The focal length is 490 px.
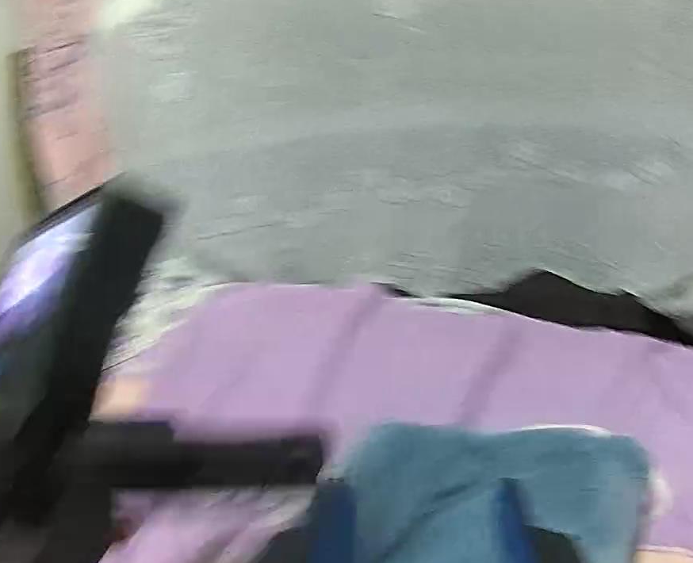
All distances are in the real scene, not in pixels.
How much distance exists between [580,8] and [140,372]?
0.70 metres

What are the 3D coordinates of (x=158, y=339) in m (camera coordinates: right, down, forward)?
(-0.281, 0.076, 0.683)

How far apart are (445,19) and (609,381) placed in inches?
19.24

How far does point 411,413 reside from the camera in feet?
1.33

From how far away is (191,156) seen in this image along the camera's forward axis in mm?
839

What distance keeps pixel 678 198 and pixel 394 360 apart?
0.39m

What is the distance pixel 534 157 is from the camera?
0.57 meters

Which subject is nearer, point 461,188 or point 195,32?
point 461,188

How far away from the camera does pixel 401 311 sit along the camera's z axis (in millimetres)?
564

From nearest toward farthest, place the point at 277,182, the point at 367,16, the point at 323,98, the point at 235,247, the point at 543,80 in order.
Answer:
the point at 543,80
the point at 367,16
the point at 323,98
the point at 277,182
the point at 235,247

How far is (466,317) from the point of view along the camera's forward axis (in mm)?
535

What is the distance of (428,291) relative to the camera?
70.6 centimetres

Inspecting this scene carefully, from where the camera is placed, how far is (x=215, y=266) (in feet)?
2.95

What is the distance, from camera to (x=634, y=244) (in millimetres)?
526

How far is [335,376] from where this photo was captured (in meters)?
0.47

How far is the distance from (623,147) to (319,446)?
0.53m

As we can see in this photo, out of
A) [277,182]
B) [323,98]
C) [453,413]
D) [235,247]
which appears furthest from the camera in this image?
[235,247]

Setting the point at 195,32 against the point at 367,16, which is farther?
the point at 195,32

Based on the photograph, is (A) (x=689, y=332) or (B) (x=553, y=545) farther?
(A) (x=689, y=332)

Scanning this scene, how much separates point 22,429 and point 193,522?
0.25 meters

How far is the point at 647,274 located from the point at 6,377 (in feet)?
2.04

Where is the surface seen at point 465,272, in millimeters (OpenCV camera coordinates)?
(164, -15, 668)

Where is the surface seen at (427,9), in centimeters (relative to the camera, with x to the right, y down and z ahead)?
(9.1, -36.9, 57.8)
